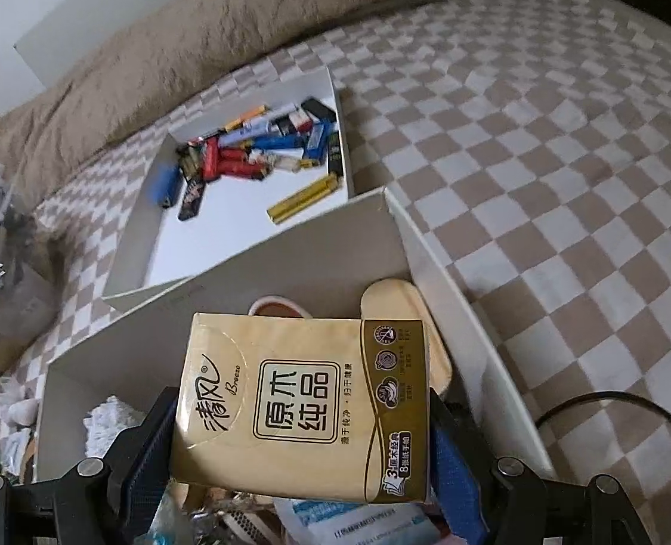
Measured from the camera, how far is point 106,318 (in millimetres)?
376

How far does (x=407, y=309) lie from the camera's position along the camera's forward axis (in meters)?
0.216

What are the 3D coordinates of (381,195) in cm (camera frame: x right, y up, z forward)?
(2.4, 4.0, 18.6)

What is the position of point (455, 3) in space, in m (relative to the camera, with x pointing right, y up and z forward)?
(0.256, 0.545, 0.572)

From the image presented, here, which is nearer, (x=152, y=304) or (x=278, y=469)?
(x=278, y=469)

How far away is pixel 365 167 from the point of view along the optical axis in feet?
1.217

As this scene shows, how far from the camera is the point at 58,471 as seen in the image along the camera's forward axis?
0.162m

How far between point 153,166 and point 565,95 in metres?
0.549

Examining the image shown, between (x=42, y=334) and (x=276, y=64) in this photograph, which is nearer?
(x=42, y=334)

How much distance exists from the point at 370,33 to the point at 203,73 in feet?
1.101

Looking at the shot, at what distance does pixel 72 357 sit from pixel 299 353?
7.91 inches

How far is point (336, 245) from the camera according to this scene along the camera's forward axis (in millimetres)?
204

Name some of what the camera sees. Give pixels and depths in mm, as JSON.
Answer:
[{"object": "checkered bed", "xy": [565, 155], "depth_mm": 297}, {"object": "golden tissue pack", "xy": [303, 406], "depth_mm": 92}]

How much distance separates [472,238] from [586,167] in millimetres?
151

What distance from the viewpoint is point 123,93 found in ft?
2.076

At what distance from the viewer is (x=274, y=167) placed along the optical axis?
41.7 cm

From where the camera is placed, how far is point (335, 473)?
0.082m

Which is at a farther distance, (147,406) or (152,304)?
(147,406)
